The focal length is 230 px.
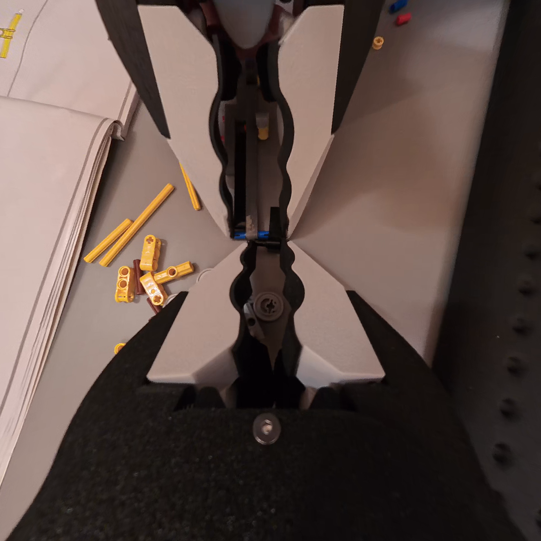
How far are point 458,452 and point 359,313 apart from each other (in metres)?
0.043

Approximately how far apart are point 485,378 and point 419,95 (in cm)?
19.2

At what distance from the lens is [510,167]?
0.458ft

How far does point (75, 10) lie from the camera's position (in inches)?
7.24

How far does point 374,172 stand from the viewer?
160 millimetres

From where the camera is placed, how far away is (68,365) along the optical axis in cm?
14.5

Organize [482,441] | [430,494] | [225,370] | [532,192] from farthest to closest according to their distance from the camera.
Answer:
[532,192], [482,441], [225,370], [430,494]

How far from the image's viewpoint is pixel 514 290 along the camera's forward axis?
0.410ft

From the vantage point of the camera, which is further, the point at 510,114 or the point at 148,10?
the point at 510,114

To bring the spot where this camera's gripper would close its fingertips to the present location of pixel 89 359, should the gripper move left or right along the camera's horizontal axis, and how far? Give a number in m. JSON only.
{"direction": "left", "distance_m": 0.116}

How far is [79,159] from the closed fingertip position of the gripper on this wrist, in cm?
14.2

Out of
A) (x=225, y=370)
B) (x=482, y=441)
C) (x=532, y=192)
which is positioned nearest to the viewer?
(x=225, y=370)

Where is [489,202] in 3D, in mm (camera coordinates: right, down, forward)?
(136, -42, 141)

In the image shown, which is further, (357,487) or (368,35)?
(368,35)

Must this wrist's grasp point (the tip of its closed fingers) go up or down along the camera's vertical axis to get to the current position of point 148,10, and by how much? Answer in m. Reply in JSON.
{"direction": "up", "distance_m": 0.074}

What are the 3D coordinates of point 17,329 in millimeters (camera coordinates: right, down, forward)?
(-161, 38, 145)

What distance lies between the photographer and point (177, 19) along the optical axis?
0.259 ft

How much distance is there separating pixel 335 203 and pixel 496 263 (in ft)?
0.322

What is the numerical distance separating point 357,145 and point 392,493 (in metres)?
0.183

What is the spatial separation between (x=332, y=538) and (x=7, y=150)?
258 millimetres

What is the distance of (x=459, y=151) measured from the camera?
0.525 feet

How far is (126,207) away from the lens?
0.161m

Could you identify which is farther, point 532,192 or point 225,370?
point 532,192

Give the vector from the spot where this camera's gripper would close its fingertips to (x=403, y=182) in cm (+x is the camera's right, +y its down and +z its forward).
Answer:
(9.2, -4.7, 0.5)

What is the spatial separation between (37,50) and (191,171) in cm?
20.0

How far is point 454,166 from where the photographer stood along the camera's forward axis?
15.9 centimetres

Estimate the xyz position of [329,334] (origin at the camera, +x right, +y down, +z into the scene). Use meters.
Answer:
(0.020, 0.022, 0.077)
